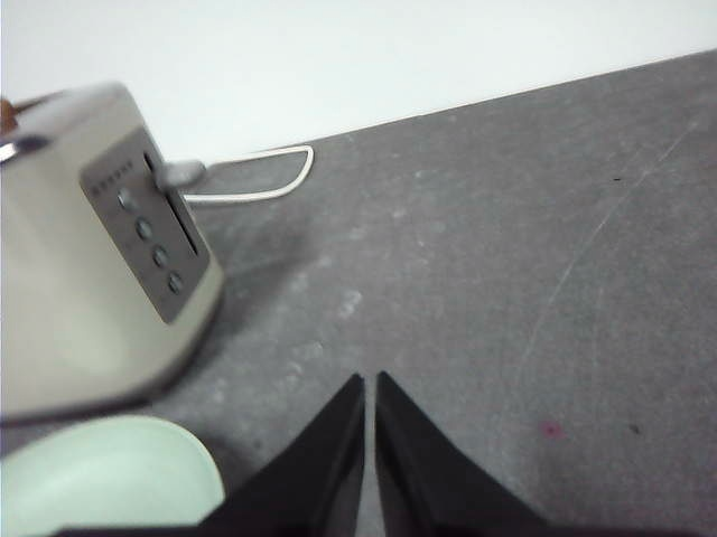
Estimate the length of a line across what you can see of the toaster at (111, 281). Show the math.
Physical size ≈ 20.7 cm
Endpoints: (111, 84), (111, 405)
Size in pixels = 405 - 84 = 321 px
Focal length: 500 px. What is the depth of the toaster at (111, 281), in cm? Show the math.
Depth = focal length * physical size / size in pixels = 500 * 20.7 / 321 = 32.2 cm
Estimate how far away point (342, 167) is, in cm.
61.8
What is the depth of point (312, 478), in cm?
7.6
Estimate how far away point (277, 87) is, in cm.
70.0
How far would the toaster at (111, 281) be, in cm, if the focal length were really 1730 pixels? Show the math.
Depth = focal length * physical size / size in pixels = 1730 * 20.7 / 321 = 111.6 cm
